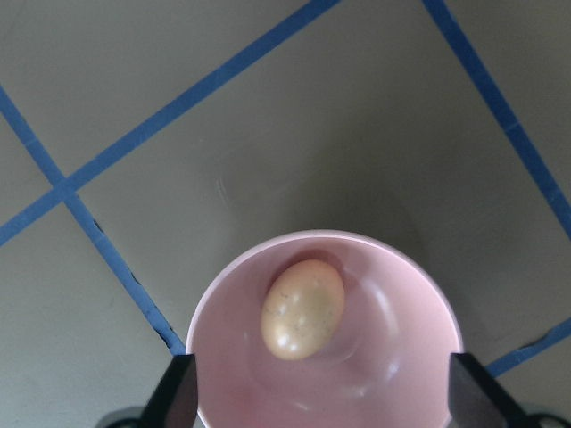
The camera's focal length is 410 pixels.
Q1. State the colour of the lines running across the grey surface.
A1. The lines are blue.

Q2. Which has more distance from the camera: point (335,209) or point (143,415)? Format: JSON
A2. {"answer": "point (335,209)"}

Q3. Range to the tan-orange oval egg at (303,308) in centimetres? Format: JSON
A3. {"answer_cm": 21.9}

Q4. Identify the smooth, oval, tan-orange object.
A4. It looks like an egg, possibly a toy one.

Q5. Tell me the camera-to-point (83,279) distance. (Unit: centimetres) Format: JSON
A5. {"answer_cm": 26.0}

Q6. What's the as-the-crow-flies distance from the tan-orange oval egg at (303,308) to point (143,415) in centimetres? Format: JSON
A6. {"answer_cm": 11.7}

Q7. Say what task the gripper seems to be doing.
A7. The gripper seems to be handling a bowl with an egg-like object in it, either placing the object there or picking it up.

